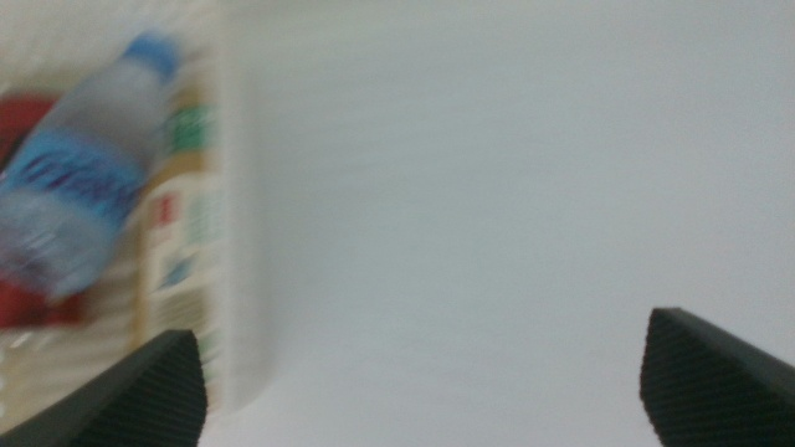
Operator: Give the depth of the orange juice bottle near (180, 242) relative to the camera. Use mm. Roughly is fine.
Robot: 344 millimetres
Operator: Checking alignment with the orange juice bottle near (180, 242): does the arm go left or right?
Robot: left
